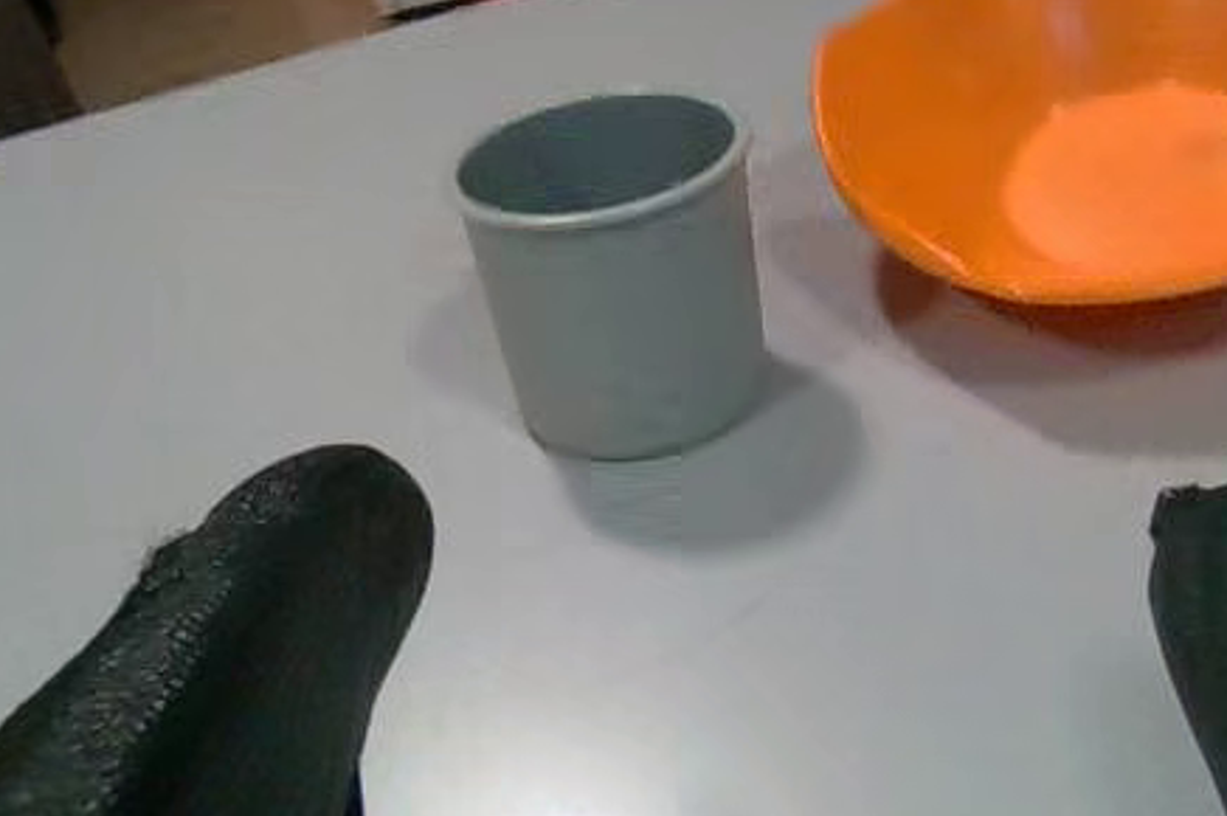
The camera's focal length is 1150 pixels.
Prompt: Relative to the bowl at (1172, 85), where is the grey cup at (603, 249) along the camera's left/right, up/down and forward/back axes? Report lengths in centimetres.
Response: left 18.6 cm; down 7.3 cm; back 12.1 cm

Prompt: Is the width of the grey cup too great for fingers that open to 4.6 cm? Return a boolean.
Response: true

